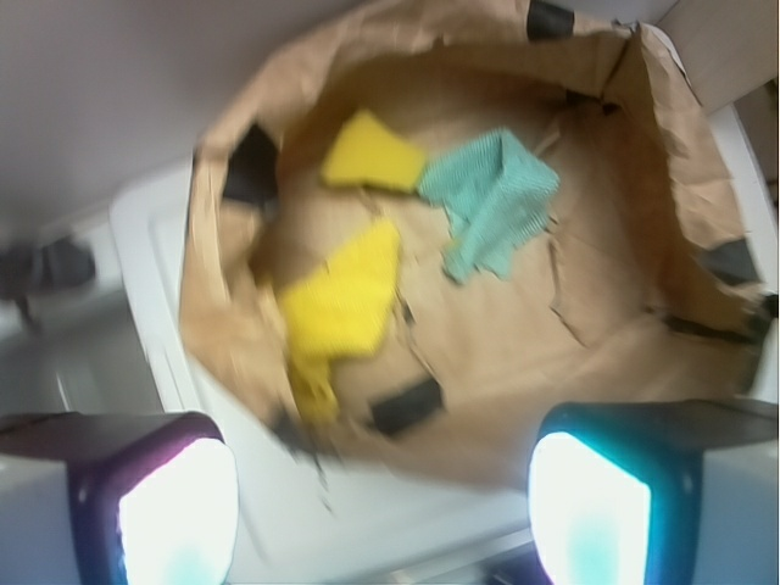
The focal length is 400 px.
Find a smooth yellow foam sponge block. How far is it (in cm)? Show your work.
Pixel: (367, 154)
Edge pixels: (335, 140), (415, 185)
Span in the image = √((415 − 335)² + (185 − 140)²) = 92 px
Real span ≈ 5.3 cm
Depth = focal length × real span / span in the image = 400 × 5.3 / 92 = 23.0 cm
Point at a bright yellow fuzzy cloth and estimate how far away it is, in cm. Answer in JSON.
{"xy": [344, 299], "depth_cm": 24.0}
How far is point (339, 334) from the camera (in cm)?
23.8
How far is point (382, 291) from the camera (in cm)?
24.0
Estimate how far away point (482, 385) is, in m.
0.247
